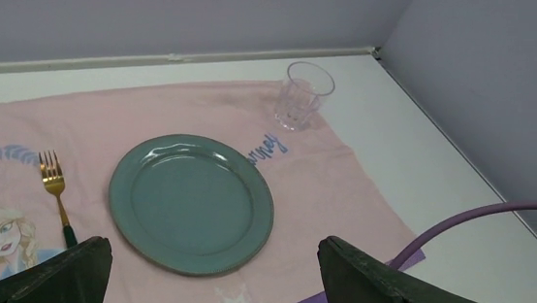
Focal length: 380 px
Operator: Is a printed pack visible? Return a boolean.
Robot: false
